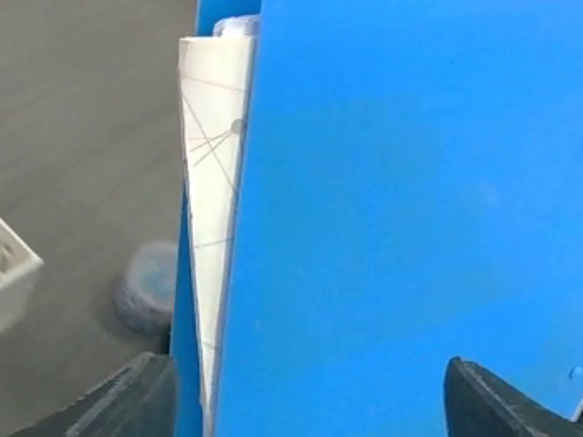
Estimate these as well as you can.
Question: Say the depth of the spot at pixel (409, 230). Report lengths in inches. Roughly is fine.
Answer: about 9 in

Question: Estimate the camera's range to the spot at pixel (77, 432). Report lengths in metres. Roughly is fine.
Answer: about 0.09 m

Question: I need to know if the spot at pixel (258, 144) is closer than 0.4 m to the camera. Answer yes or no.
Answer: yes

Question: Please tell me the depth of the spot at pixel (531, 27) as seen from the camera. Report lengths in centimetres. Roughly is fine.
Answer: about 21 cm

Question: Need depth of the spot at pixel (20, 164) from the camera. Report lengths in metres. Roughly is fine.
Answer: about 0.57 m

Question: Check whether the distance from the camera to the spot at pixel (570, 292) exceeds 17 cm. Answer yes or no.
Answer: yes

